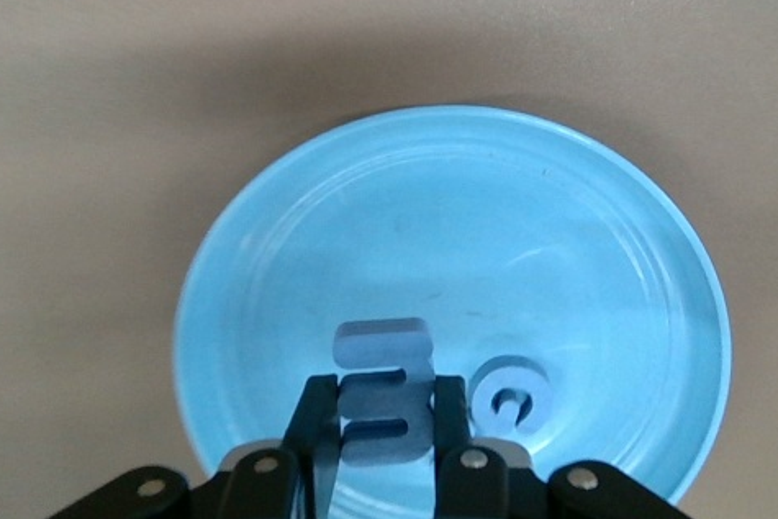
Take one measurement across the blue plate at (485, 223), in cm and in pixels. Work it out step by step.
Physical size: about 18.5 cm
Edges: (187, 278), (726, 313)
Apparent size = sqrt((726 - 187)^2 + (313 - 278)^2) = 540 px
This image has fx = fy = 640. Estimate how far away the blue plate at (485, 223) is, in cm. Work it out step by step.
Depth = focal length * physical size / apparent size = 640 * 18.5 / 540 = 21.9 cm
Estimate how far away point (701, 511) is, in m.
0.265
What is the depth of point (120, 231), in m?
0.240
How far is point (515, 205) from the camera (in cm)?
23.0
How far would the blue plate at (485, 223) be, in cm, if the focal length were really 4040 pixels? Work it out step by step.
Depth = focal length * physical size / apparent size = 4040 * 18.5 / 540 = 138.4 cm
